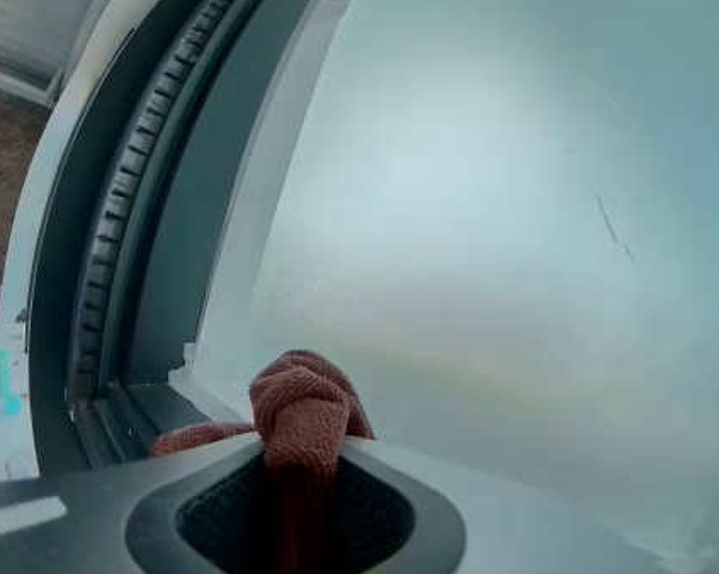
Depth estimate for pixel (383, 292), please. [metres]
Somewhere near 0.124 metres.
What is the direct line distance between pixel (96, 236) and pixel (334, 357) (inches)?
It comes to 6.2 inches.
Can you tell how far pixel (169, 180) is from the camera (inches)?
5.1 inches, roughly.
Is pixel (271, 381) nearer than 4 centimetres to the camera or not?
no
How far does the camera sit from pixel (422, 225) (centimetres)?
Close to 12.3 centimetres.
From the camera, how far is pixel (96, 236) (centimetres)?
I'd say 10.1 centimetres.
